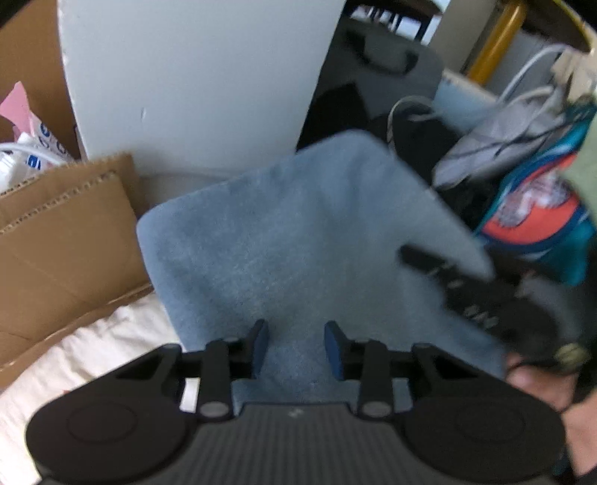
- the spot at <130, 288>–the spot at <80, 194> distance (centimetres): 18
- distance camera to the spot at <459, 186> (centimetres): 29
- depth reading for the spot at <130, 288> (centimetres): 30
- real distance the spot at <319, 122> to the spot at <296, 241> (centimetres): 35
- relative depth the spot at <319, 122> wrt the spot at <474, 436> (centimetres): 40
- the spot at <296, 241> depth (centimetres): 19
